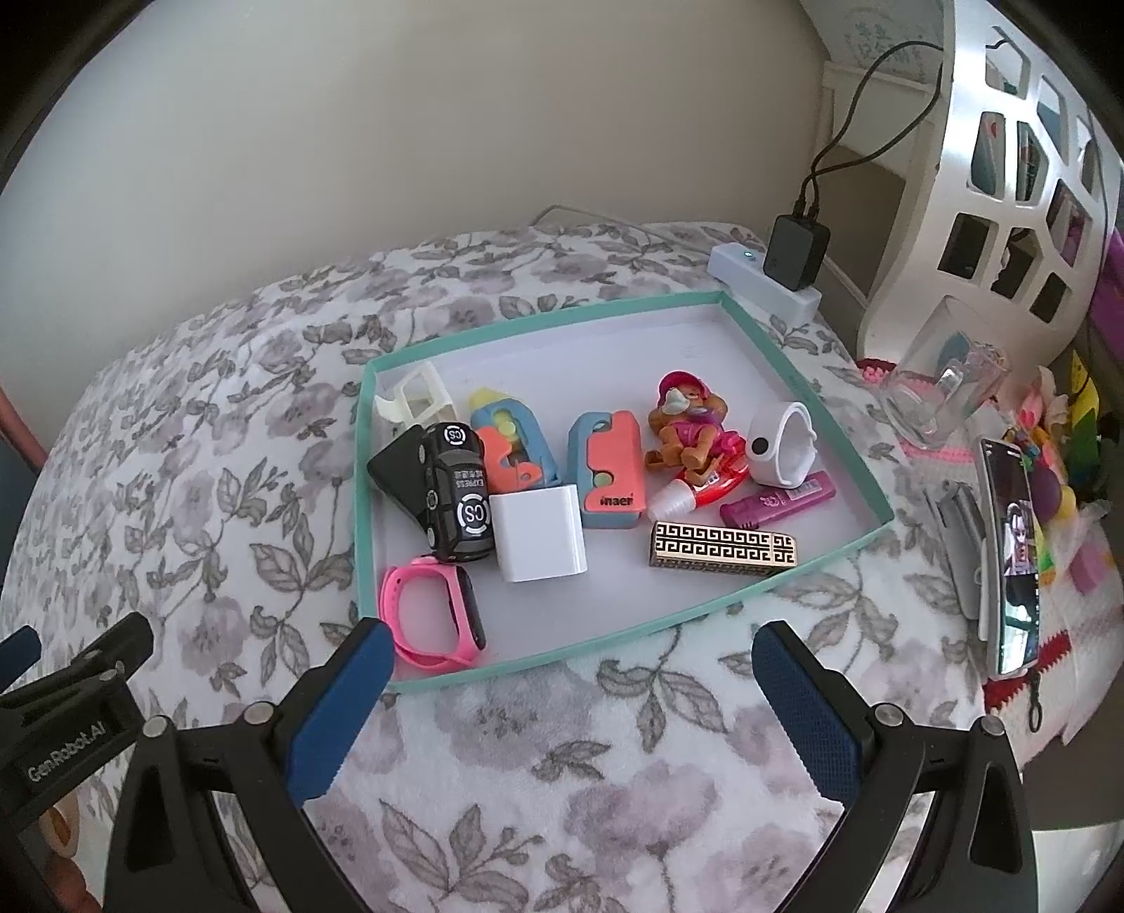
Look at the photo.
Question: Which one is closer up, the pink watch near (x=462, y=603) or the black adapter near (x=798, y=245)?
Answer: pink watch

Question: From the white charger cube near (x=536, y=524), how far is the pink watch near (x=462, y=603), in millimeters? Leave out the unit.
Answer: 52

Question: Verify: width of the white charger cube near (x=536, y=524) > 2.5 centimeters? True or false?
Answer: true

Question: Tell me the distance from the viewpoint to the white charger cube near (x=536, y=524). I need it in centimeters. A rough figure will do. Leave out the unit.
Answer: 20

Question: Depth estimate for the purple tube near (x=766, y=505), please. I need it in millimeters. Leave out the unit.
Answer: 227

